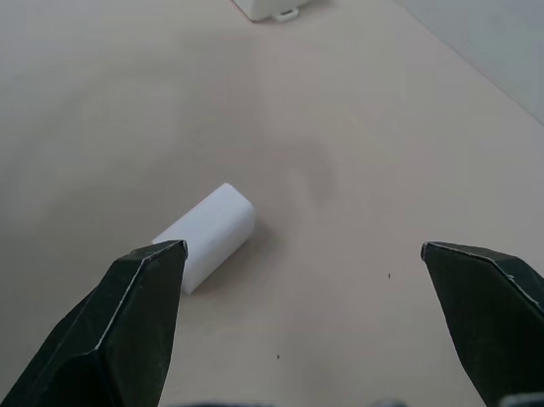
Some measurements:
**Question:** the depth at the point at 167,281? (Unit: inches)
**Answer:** approx. 3.4 in

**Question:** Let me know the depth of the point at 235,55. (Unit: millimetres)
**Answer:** approx. 285 mm

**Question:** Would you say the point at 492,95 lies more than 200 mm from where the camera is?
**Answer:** yes

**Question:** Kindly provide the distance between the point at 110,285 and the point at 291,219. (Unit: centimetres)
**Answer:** approx. 16.6 cm

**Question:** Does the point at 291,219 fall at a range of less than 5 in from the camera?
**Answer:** no

